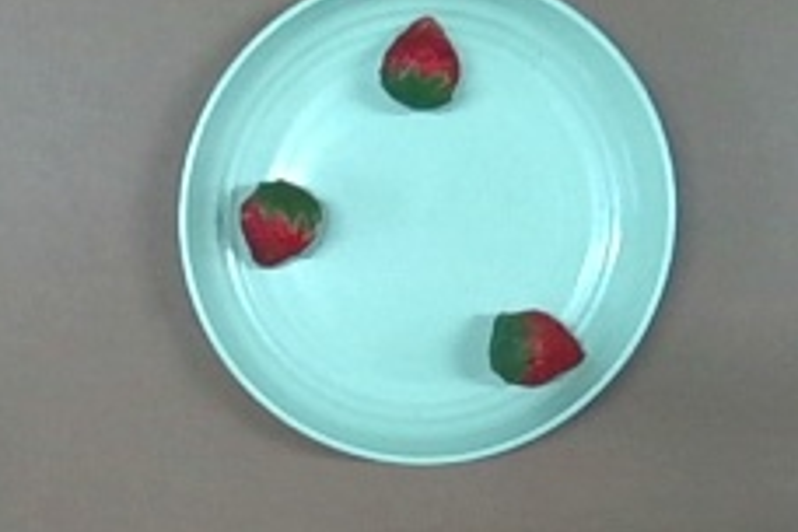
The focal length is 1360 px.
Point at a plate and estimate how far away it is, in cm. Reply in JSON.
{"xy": [526, 197], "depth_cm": 56.1}
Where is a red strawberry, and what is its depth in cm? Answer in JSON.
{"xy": [533, 348], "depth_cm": 54.6}
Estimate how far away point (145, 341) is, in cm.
58.1
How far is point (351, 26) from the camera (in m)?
0.55
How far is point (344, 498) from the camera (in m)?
0.59
